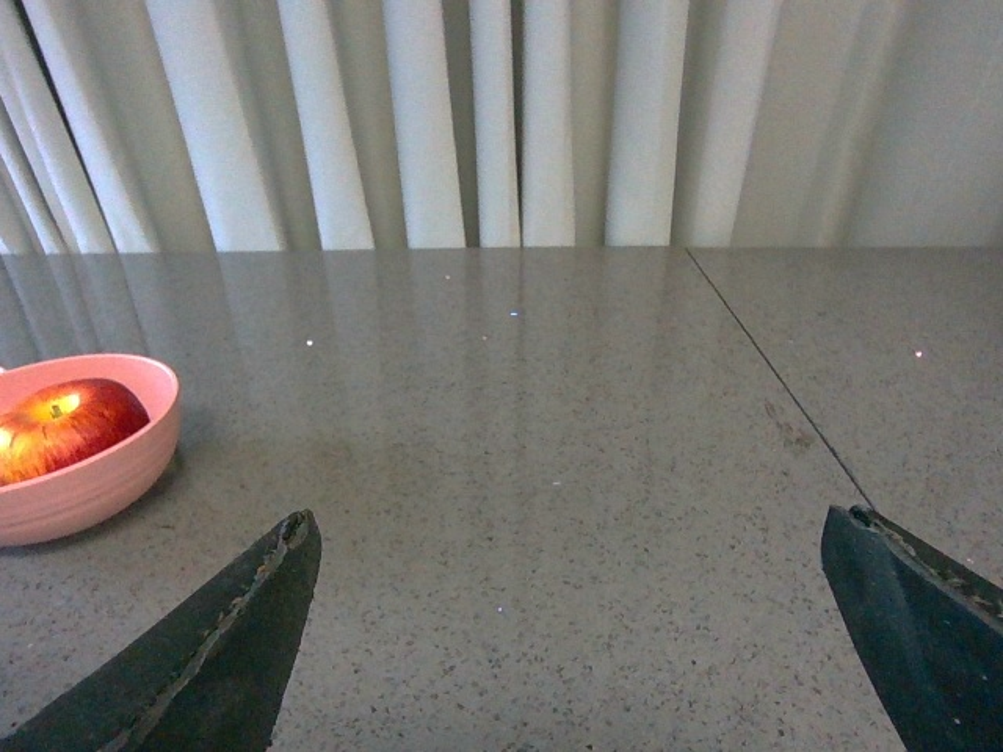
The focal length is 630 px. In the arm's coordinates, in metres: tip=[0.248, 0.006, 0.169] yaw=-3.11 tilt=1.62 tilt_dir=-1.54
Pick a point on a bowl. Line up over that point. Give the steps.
Bowl: pixel (47, 508)
Where the gripper would land: below the picture
Gap right in the picture: about -0.219 m
Gap up in the picture: about 0.144 m
Picture right, in the arm's axes = (cos(yaw), sin(yaw)) = (cos(-3.11), sin(-3.11)) = (-1.000, -0.032)
Picture up, in the arm's axes = (-sin(yaw), cos(yaw)) = (0.032, -1.000)
Move = gap right * picture right + gap up * picture up = -0.219 * (-1.000, -0.032) + 0.144 * (0.032, -1.000) = (0.224, -0.137) m
New position = tip + move = (0.248, 0.006) + (0.224, -0.137) = (0.472, -0.131) m
Length of the move = sqrt(0.224^2 + (-0.137)^2) = 0.263 m
Lined up to begin with (within 0.02 m)? 0.263 >= 0.02, so no
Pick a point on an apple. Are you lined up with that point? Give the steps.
Apple: pixel (74, 419)
Where the gripper would land: below the picture
Gap right in the picture: about -0.230 m
Gap up in the picture: about 0.193 m
Picture right, in the arm's axes = (cos(yaw), sin(yaw)) = (cos(-3.11), sin(-3.11)) = (-1.000, -0.032)
Picture up, in the arm's axes = (-sin(yaw), cos(yaw)) = (0.032, -1.000)
Move = gap right * picture right + gap up * picture up = -0.230 * (-1.000, -0.032) + 0.193 * (0.032, -1.000) = (0.236, -0.186) m
New position = tip + move = (0.248, 0.006) + (0.236, -0.186) = (0.484, -0.180) m
Length of the move = sqrt(0.236^2 + (-0.186)^2) = 0.300 m
Lined up (within 0.02 m)? 0.300 >= 0.02, so no
